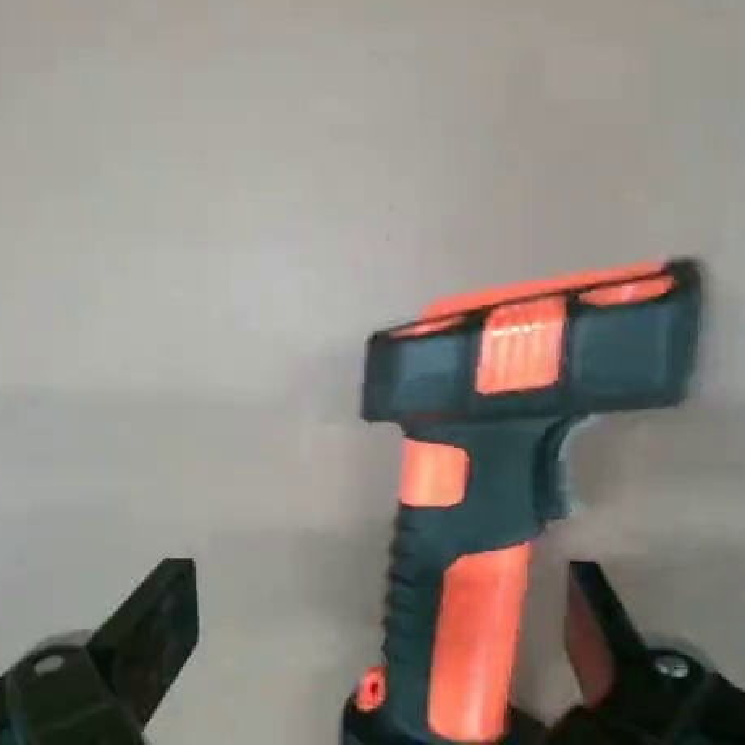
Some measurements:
Laterally, the scanner located at (521, 393) lies away from the gripper tips by 3.5 centimetres to the right.
The along-axis distance from the fingertips to the scanner located at (521, 393) works out to 1.8 centimetres.
Looking through the wrist camera, the vertical separation between the gripper's forward line and the scanner located at (521, 393) is 4.1 centimetres up.
